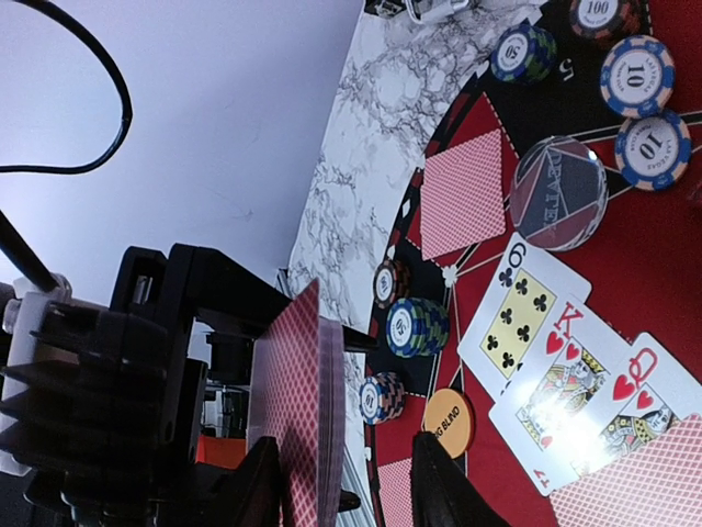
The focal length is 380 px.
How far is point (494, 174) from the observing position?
22.4 centimetres

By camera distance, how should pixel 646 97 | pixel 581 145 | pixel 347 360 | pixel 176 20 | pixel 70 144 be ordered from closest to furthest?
pixel 646 97 < pixel 581 145 < pixel 347 360 < pixel 176 20 < pixel 70 144

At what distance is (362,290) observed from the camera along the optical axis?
388mm

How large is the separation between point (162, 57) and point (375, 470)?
0.633 meters

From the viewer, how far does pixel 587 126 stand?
15.9cm

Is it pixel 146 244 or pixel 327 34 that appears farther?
pixel 146 244

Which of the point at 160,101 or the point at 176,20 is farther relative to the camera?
the point at 160,101

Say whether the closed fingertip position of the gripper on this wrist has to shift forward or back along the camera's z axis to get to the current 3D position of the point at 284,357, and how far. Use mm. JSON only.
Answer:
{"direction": "forward", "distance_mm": 19}

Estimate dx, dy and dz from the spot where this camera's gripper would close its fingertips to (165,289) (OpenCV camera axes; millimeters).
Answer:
(-61, -42, 26)

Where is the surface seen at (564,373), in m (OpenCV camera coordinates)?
(0.109, 0.055, 0.159)

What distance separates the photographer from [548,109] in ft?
0.602

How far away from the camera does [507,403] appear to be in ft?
0.620

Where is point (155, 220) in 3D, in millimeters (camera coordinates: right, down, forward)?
(-346, -75, 641)

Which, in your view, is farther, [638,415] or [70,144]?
[70,144]

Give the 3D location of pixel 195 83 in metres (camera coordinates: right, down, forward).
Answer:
(-0.237, -0.286, 0.538)

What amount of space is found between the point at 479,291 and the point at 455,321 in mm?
29

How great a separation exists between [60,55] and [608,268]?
736 mm

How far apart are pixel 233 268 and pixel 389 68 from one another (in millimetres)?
354

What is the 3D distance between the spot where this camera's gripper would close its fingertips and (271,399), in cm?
3.4

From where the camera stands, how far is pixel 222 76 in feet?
1.784

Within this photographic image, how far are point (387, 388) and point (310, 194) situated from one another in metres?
0.392

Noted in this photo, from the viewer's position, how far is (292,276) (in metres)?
0.649

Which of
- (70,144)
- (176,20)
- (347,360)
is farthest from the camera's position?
(70,144)

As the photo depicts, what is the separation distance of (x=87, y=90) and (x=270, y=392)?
63.0cm

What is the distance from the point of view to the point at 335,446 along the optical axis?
3.64 inches

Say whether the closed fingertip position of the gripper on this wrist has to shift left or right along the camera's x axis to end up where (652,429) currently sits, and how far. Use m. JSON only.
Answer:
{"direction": "right", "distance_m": 0.127}

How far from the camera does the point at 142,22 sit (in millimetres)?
461
